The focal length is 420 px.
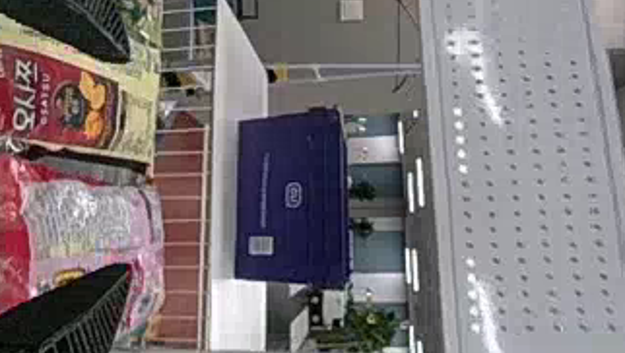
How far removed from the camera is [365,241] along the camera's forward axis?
9150mm

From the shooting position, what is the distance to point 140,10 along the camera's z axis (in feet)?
1.426

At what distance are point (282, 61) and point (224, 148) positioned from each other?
1251 millimetres

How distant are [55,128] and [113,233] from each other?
0.098 metres

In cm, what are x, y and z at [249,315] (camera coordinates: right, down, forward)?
(-20.1, 43.8, 134.0)

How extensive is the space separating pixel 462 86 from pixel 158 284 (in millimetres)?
392

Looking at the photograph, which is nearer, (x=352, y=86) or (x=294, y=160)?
(x=294, y=160)

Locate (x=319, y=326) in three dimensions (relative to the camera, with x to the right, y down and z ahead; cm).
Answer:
(11.2, 276.0, 784.5)

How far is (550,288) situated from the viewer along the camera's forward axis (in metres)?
0.437

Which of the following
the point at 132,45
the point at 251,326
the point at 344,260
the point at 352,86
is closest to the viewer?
the point at 132,45

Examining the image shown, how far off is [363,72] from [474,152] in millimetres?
1700

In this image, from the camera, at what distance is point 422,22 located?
1.631 feet

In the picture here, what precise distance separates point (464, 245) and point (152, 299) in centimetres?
32.3

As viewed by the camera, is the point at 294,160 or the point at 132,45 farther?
the point at 294,160

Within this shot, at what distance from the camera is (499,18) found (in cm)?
48.9

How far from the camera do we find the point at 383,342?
8.052m

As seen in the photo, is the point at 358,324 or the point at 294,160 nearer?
the point at 294,160

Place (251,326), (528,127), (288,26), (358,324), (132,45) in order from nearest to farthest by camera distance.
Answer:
1. (132,45)
2. (528,127)
3. (251,326)
4. (288,26)
5. (358,324)

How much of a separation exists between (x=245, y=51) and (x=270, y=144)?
396 millimetres

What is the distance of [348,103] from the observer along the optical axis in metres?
2.666

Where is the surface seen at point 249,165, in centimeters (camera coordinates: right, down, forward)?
(-19.6, -3.3, 129.6)

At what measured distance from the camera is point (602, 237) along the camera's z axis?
0.439m

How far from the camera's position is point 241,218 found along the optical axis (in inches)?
49.97
